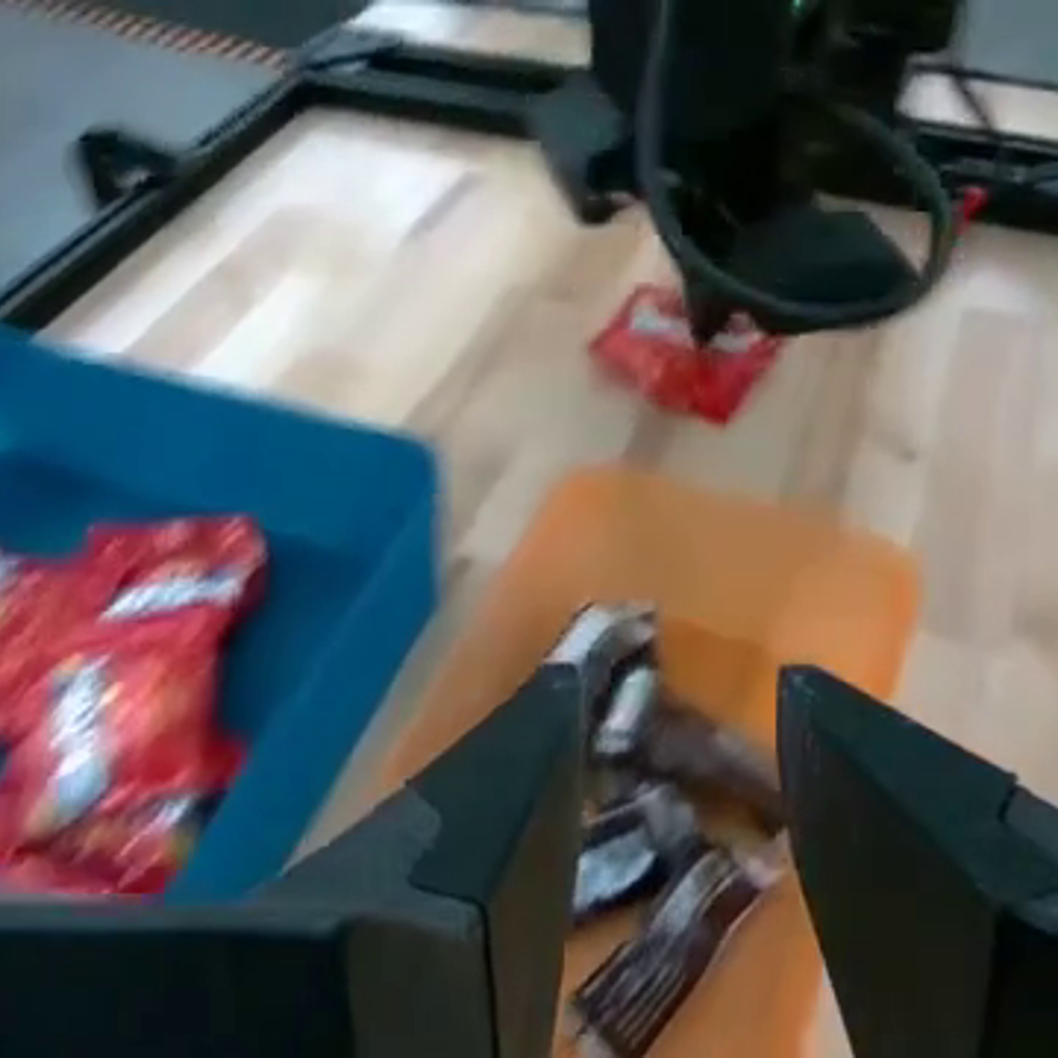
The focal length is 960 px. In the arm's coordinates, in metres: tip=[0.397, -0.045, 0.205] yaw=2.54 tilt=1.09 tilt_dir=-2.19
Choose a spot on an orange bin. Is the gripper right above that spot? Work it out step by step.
Orange bin: pixel (780, 589)
Going straight down, the gripper lands: below the picture
Gap right in the picture ~ 0.060 m
Gap up in the picture ~ 0.159 m
Picture right, in the arm's axes = (cos(yaw), sin(yaw)) = (cos(2.54), sin(2.54)) = (-0.824, 0.566)
Picture up, in the arm's axes = (-sin(yaw), cos(yaw)) = (-0.566, -0.824)
Move = gap right * picture right + gap up * picture up = 0.060 * (-0.824, 0.566) + 0.159 * (-0.566, -0.824) = (-0.139, -0.097) m
Target = tip + move = (0.397, -0.045) + (-0.139, -0.097) = (0.258, -0.142) m
Distance to move = sqrt((-0.139)**2 + (-0.097)**2) = 0.169 m
Lined up (within 0.02 m)? 0.169 >= 0.02, so no
